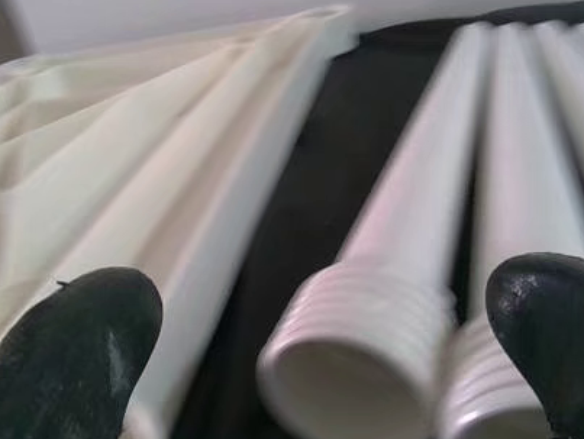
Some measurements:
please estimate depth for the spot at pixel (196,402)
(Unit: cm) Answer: 20.2 cm.
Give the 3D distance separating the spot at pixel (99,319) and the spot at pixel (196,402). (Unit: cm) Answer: 13.3 cm.
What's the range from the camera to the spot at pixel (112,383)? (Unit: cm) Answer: 8.0 cm.
